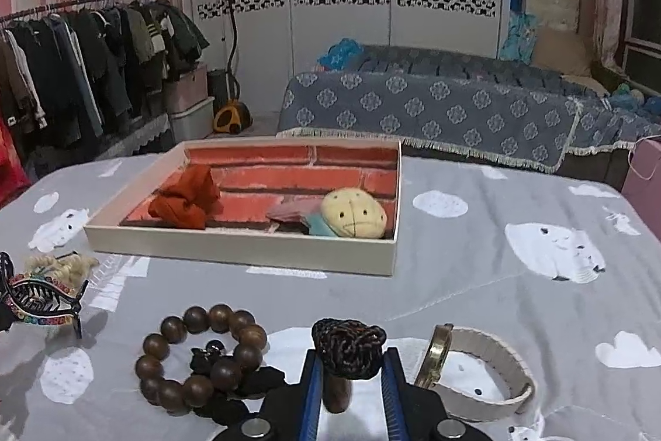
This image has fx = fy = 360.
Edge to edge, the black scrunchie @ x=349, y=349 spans twenty-three millimetres.
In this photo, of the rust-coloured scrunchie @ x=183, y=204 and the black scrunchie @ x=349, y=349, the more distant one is the rust-coloured scrunchie.
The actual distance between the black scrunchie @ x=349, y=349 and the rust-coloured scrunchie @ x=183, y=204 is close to two hundred seventy-seven millimetres.
